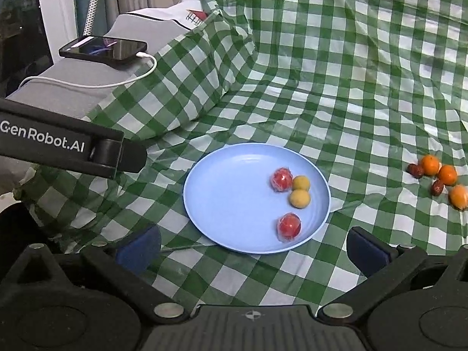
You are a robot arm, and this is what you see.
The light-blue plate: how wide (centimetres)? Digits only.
19.6
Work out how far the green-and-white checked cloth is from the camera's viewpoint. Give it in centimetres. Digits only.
60.5
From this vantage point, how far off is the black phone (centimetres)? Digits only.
40.0
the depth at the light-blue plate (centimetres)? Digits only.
39.0
